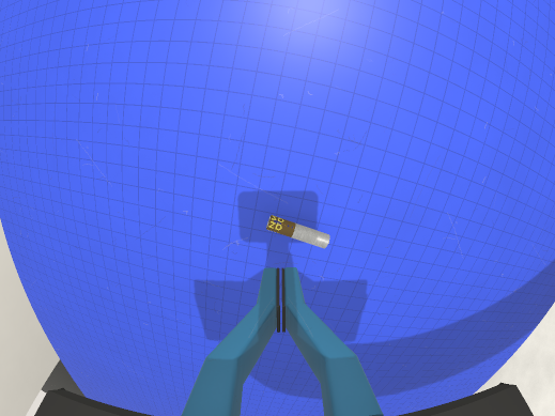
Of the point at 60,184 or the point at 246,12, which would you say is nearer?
the point at 246,12

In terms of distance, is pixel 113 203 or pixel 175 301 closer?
pixel 113 203

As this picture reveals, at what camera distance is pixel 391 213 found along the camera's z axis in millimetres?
184

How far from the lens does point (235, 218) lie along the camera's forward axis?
0.19 metres

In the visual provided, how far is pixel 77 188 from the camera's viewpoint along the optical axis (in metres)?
0.19

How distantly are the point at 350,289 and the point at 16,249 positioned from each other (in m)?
0.39

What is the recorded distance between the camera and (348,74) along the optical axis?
0.15 meters

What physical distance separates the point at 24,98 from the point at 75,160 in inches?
3.64

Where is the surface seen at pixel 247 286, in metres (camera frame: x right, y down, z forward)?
(-0.025, 0.064, 0.217)

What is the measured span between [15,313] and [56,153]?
0.47 meters

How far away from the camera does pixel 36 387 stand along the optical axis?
368 mm

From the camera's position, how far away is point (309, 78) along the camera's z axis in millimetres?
153

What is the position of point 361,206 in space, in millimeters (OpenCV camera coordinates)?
(59, -1, 183)

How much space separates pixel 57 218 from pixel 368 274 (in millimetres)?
292

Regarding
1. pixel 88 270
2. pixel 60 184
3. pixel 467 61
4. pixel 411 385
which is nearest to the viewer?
pixel 467 61

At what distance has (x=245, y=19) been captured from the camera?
0.14m

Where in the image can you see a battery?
(297, 231)

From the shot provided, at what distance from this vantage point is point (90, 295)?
24.2 cm
